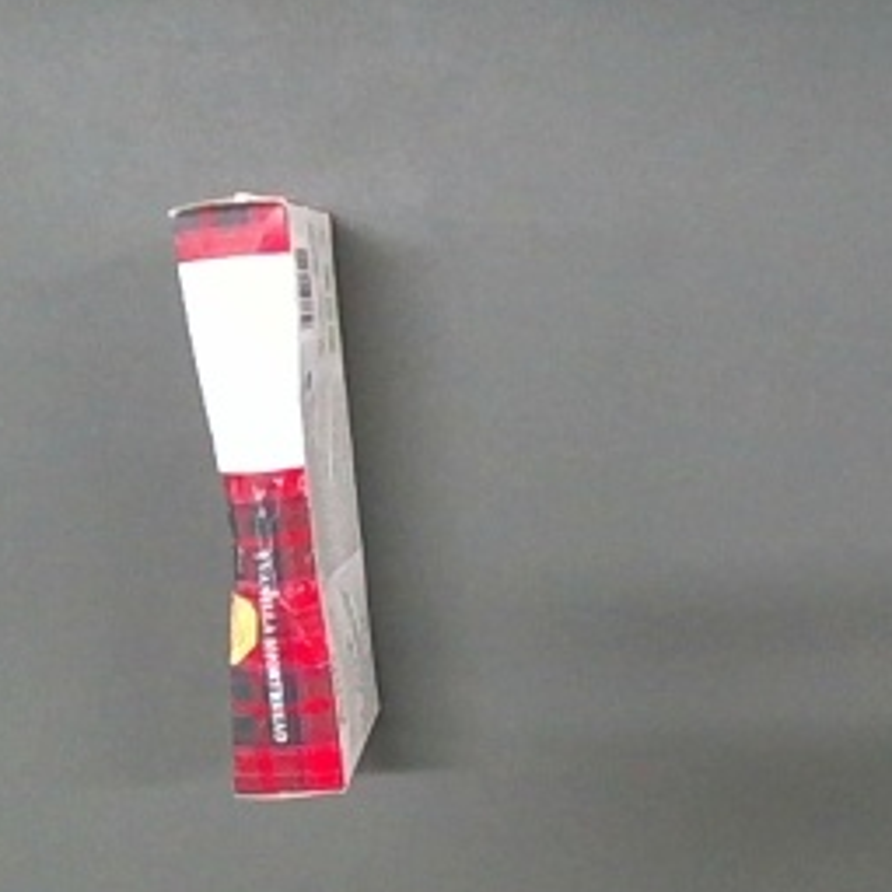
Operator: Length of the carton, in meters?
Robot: Somewhere around 0.215 metres.
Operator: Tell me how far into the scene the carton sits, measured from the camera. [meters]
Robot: It's about 0.469 metres away.
